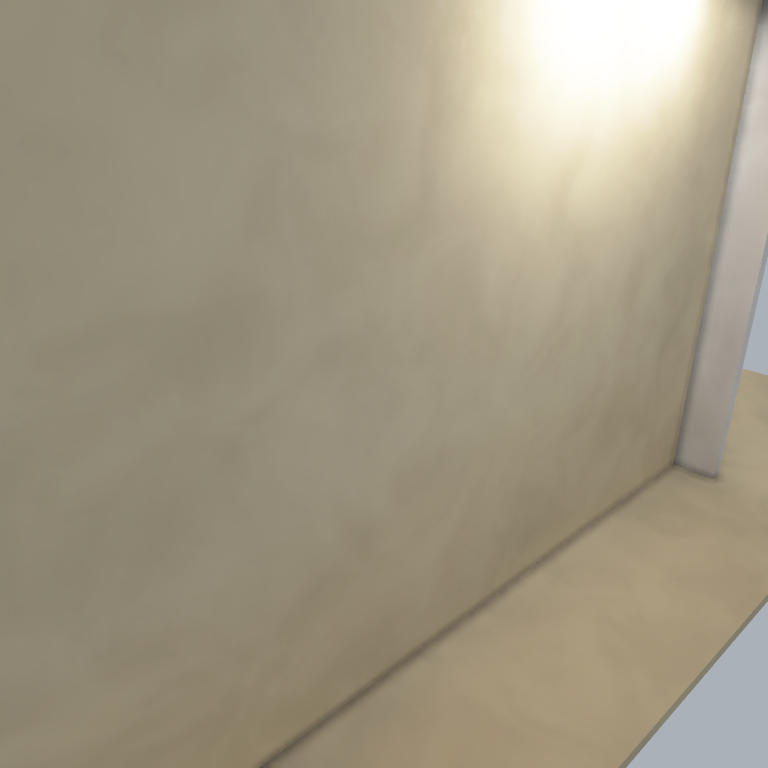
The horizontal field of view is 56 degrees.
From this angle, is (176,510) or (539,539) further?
(539,539)

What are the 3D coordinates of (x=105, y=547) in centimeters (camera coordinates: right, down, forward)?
(-57.4, 33.7, 149.2)

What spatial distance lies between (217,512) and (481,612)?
4.366 ft

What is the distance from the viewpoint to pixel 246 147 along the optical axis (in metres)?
1.432

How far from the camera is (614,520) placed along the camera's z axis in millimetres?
3152

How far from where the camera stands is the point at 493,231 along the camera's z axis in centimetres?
204.8

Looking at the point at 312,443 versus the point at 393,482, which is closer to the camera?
the point at 312,443

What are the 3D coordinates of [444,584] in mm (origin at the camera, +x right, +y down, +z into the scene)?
(205, 679, 2451)

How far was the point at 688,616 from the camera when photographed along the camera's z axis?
261.8cm

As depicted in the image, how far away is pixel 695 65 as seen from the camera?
2538mm

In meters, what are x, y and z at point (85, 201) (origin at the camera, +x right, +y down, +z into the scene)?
(-0.516, -0.315, 1.251)

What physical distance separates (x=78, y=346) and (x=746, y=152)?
2.727 metres

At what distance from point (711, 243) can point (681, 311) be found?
12.47 inches

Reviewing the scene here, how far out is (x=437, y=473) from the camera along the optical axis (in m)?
2.223

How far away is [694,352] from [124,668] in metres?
2.755

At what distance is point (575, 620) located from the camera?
260.0cm

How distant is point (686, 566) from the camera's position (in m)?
2.871

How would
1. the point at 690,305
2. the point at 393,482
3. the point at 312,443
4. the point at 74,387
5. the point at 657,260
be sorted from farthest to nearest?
the point at 690,305 > the point at 657,260 > the point at 393,482 > the point at 312,443 > the point at 74,387

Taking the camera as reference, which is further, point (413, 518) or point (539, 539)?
point (539, 539)

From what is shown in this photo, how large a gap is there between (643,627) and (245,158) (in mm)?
2105

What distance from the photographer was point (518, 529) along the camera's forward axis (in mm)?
2692

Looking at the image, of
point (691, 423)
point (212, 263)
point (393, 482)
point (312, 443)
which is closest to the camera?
point (212, 263)

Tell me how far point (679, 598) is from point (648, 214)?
56.19 inches
